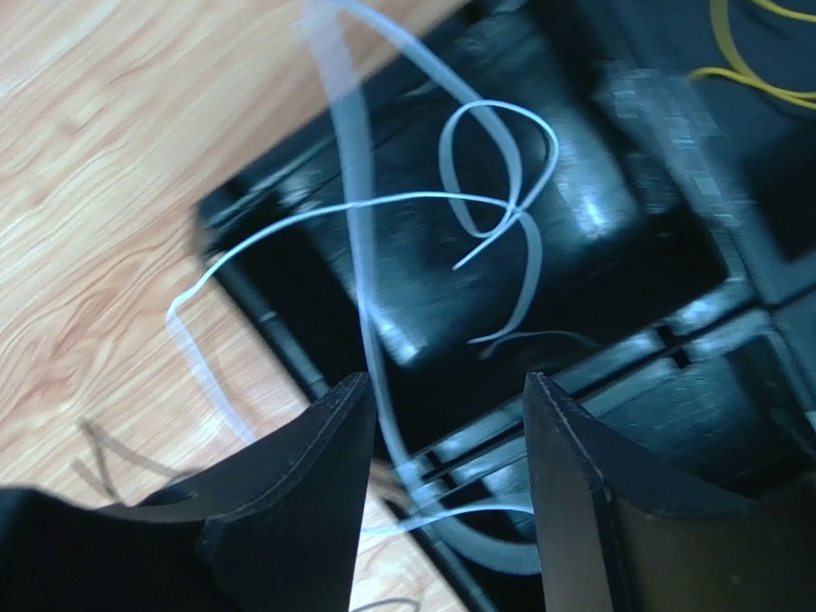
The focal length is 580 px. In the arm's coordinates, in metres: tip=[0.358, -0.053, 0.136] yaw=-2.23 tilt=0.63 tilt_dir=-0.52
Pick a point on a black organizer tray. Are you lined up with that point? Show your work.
Black organizer tray: pixel (789, 263)
Where the gripper would land if lowered vertically: (475, 293)
Gap right in the image ≈ 0.096 m
Gap up in the image ≈ 0.028 m
Image right, in the arm's axes = (cos(yaw), sin(yaw)) = (cos(-2.23), sin(-2.23)) = (-0.612, -0.790)
Image up, in the arm's axes = (-sin(yaw), cos(yaw)) = (0.790, -0.612)
Move = gap right × image right + gap up × image up = 0.096 × (-0.612, -0.790) + 0.028 × (0.790, -0.612) = (-0.037, -0.093) m
Target = tip + move = (0.358, -0.053) + (-0.037, -0.093) = (0.321, -0.146) m
Distance to move = √((-0.037)² + (-0.093)²) = 0.100 m
Lined up (within 0.02 m)? 0.100 ≥ 0.02, so no
